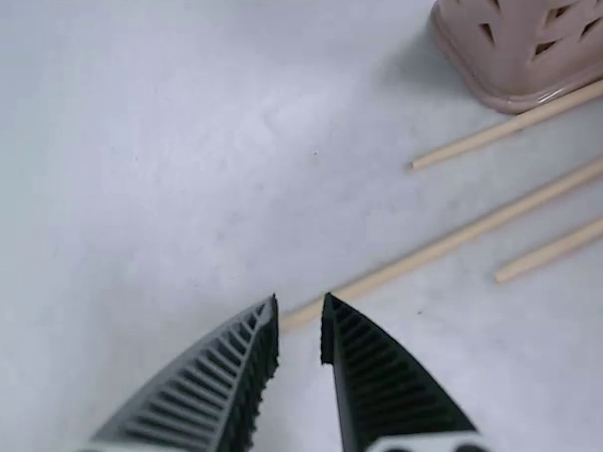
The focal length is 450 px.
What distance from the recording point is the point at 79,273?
0.606ft

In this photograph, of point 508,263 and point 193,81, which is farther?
point 193,81

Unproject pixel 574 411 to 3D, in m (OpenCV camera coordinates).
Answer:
(0.083, 0.056, 0.140)

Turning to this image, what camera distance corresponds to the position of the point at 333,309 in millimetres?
125

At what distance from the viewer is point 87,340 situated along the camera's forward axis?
0.579 feet

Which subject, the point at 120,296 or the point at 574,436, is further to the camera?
the point at 120,296

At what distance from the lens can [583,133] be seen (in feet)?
0.520

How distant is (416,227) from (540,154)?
0.163 ft

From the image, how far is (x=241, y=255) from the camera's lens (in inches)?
6.79

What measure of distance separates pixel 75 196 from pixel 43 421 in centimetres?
9.1

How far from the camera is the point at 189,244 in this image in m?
0.178

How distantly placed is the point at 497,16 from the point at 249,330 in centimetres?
11.8

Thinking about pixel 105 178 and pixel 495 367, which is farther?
pixel 105 178

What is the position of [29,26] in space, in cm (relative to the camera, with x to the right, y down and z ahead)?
(-14.2, -10.4, 23.2)

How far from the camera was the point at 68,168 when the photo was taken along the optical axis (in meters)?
0.200

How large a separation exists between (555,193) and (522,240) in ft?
0.066

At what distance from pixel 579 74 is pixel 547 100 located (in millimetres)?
13

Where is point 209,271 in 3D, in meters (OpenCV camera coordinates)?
(-0.036, 0.018, 0.173)

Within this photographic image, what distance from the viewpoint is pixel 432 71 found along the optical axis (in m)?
0.176

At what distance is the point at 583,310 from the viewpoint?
5.73 inches

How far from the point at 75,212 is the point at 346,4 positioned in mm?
146
